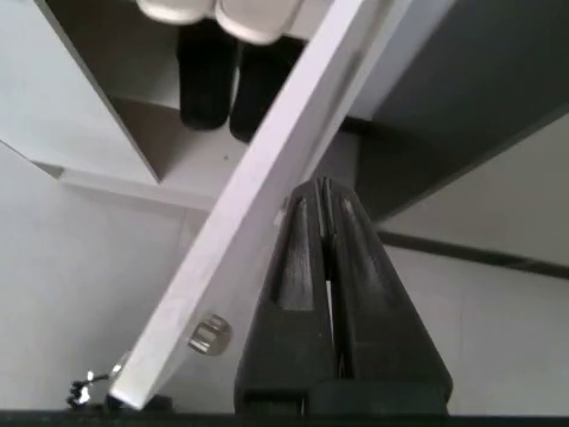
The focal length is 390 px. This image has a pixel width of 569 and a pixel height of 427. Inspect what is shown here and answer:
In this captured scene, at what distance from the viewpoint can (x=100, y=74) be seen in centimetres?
57.9

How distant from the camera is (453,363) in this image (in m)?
0.98

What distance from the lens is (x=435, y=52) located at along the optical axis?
23.95 inches

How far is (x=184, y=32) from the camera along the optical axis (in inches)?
22.19

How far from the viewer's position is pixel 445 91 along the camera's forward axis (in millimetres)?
559

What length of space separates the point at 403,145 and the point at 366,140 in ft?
0.79

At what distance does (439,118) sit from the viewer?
57.3cm

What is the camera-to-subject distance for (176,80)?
0.59 metres

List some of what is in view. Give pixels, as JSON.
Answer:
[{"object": "door knob", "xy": [210, 336]}]

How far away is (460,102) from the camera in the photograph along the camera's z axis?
0.51 m

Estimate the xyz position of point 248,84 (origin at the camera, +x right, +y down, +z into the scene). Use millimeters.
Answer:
(-53, -187, 567)

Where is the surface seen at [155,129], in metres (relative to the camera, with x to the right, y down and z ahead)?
(-0.267, -0.174, 0.815)
